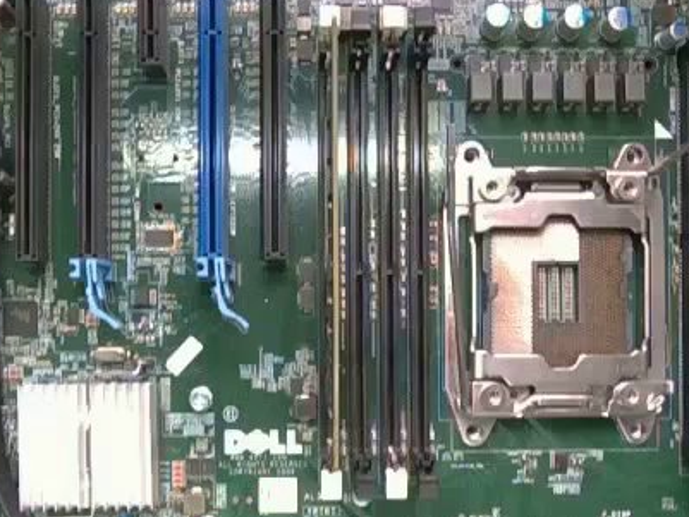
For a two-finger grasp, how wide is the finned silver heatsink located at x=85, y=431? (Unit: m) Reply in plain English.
Close to 0.044 m.

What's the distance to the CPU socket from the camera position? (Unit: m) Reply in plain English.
Its depth is about 0.224 m.

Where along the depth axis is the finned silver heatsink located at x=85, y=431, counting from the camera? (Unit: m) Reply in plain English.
Looks like 0.218 m.

